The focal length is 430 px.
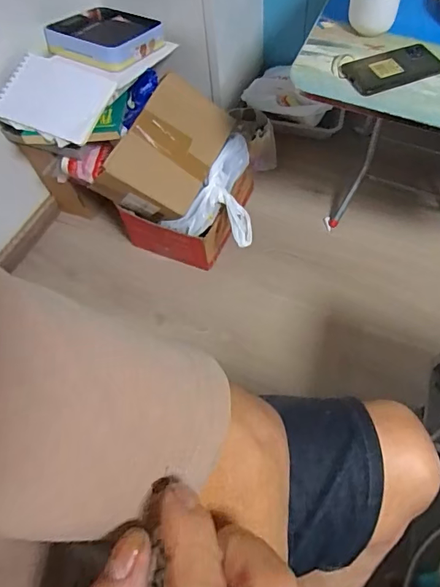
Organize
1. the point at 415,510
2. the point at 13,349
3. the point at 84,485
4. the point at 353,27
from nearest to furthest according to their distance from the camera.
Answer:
the point at 13,349 → the point at 84,485 → the point at 415,510 → the point at 353,27

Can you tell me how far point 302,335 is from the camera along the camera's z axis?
38.44 inches

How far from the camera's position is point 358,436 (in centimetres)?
49.0

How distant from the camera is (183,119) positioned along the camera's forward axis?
859 millimetres

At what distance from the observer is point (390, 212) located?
3.294 ft

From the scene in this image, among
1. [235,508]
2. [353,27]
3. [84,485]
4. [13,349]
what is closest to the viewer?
[13,349]

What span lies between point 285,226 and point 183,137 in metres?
0.347

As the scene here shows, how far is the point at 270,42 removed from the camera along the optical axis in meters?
1.077

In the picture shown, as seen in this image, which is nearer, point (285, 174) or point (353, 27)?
point (353, 27)

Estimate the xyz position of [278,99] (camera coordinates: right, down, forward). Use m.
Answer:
(0.153, -0.509, 1.018)

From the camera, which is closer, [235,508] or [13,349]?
[13,349]

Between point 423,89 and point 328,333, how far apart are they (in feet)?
1.822

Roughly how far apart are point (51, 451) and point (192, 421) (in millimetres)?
63

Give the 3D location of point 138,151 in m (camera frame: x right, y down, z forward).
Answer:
(-0.150, -0.284, 0.823)

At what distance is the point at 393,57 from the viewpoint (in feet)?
1.919

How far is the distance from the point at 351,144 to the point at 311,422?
81.3cm

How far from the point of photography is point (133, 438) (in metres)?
0.212

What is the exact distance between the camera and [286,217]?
1.067 metres

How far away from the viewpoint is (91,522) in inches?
8.73

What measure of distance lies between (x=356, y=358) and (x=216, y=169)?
49.0cm

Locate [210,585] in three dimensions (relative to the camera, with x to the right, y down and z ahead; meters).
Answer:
(0.001, 0.095, 0.188)

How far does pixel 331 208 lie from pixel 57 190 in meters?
0.637

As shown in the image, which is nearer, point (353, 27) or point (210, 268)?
point (353, 27)
